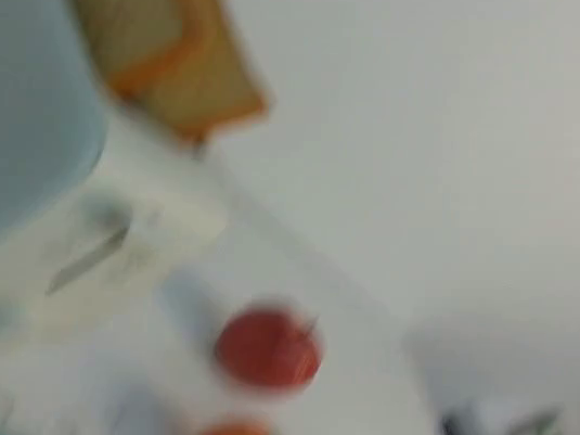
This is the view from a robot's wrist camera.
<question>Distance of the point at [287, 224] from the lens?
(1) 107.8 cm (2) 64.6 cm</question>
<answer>1</answer>
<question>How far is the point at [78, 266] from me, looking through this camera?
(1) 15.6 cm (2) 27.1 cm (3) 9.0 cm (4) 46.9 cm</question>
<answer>4</answer>
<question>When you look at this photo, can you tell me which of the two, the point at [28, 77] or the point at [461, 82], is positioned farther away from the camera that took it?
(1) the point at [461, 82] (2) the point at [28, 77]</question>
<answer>1</answer>
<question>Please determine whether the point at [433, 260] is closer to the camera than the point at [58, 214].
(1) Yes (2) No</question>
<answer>2</answer>
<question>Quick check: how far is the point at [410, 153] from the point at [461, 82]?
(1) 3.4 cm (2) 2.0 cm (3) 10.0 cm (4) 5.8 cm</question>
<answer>3</answer>
